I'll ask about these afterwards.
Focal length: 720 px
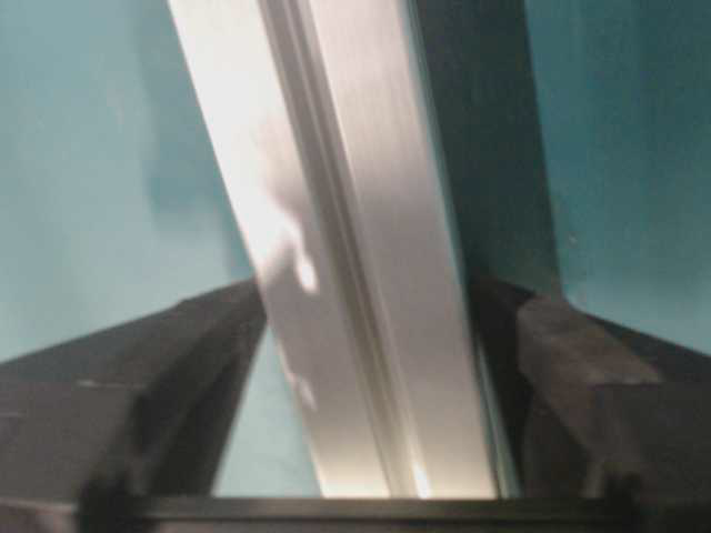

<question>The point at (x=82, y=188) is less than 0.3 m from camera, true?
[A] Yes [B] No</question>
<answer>A</answer>
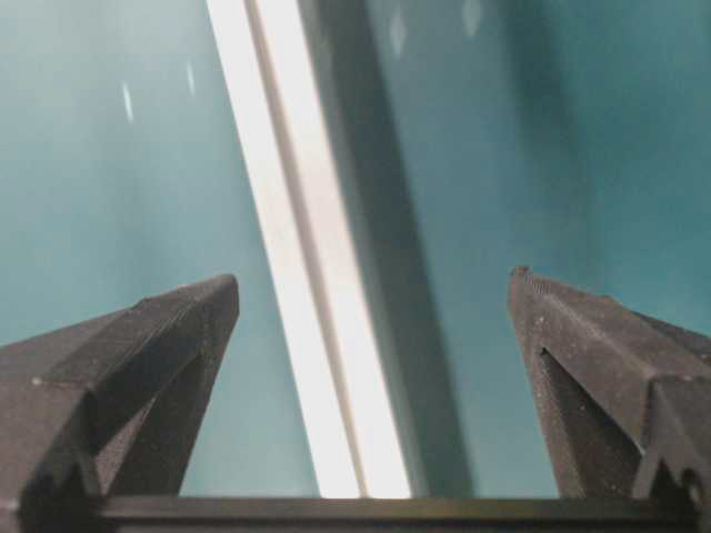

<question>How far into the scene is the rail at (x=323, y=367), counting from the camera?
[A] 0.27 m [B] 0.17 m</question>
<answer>A</answer>
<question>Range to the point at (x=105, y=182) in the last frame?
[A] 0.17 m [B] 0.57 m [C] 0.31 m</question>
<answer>C</answer>
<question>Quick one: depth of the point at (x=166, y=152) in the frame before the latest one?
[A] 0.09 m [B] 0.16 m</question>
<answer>B</answer>
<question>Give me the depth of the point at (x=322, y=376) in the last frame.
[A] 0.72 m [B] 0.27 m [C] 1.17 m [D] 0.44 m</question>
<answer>B</answer>
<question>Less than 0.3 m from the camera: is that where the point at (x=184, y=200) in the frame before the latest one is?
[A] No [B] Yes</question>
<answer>B</answer>
